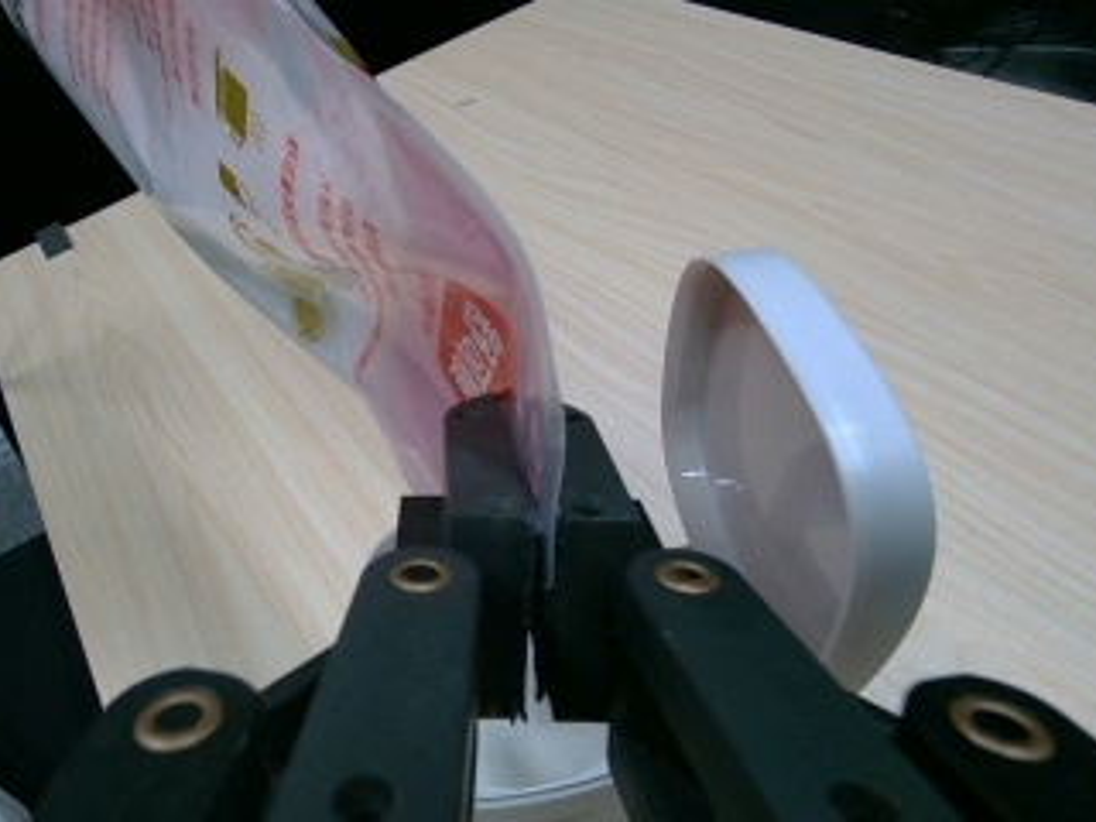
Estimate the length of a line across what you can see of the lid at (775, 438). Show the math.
Physical size: about 7.5 cm
Endpoints: (690, 268), (887, 660)
Size in pixels = sqrt((887 - 690)^2 + (660 - 268)^2) = 439 px
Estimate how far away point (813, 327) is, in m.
0.111
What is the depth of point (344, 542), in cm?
32.2
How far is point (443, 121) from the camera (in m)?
0.556
